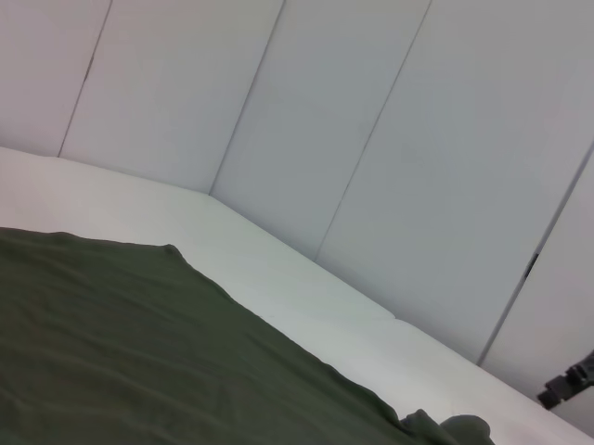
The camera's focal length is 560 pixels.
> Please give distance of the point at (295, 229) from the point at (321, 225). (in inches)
about 2.5 inches
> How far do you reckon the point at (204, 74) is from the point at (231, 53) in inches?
about 3.1 inches
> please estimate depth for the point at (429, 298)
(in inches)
about 38.9 inches
